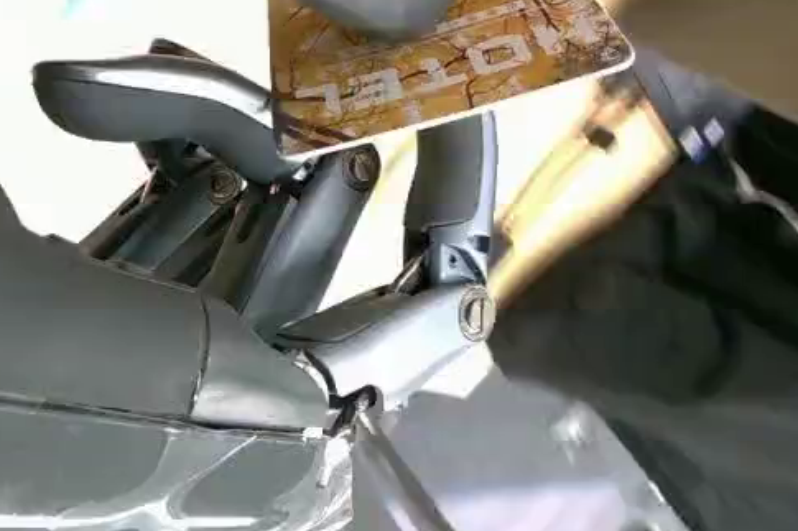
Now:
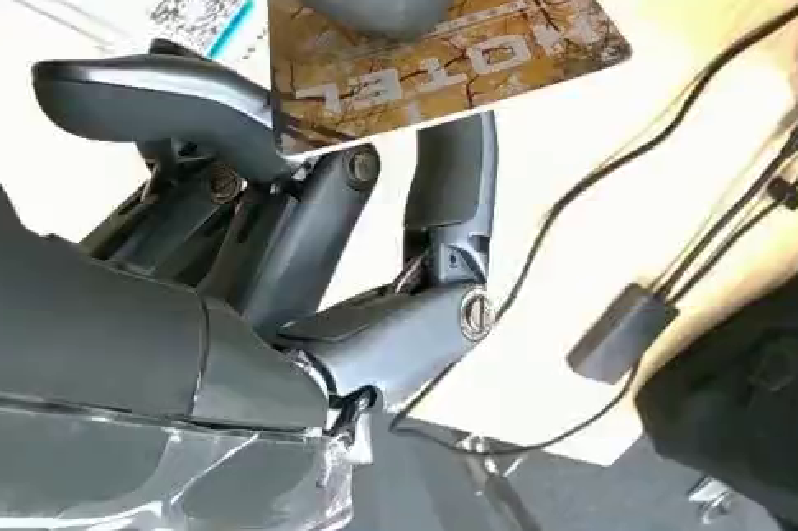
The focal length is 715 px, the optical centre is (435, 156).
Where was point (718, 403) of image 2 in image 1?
[552, 326]
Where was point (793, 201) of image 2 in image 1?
[606, 143]
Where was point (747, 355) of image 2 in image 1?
[577, 282]
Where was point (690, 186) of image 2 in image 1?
[519, 134]
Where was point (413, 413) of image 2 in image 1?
hidden
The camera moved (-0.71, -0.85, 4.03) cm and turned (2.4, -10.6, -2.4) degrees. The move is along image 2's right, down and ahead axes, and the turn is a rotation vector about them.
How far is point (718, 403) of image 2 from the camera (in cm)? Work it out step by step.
Match in image 1: (552, 326)
Lens distortion: small
With the camera's turn undone = (552, 326) rotated by (-2.4, 10.6, 2.4) degrees = (687, 375)
Shift in x = 687 − 718 = -31 px
Pixels from centre = 687 − 435 = 252 px
Depth = (focal length × move right − pixels from centre × move ahead) ÷ shift = (715 × (-0.71) − 252 × 4.03) ÷ (-31) = (-507.65 − 1015.56) ÷ (-31) = -1523.21 ÷ (-31) = 49.1 cm
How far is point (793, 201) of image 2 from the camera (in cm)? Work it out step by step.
Match in image 1: (606, 143)
Lens distortion: small
With the camera's turn undone = (606, 143) rotated by (-2.4, 10.6, 2.4) degrees = (754, 184)
Shift in x = 754 − 793 = -39 px
Pixels from centre = 754 − 435 = 319 px
Depth = (focal length × move right − pixels from centre × move ahead) ÷ shift = (715 × (-0.71) − 319 × 4.03) ÷ (-39) = (-507.65 − 1285.57) ÷ (-39) = -1793.22 ÷ (-39) = 46.0 cm
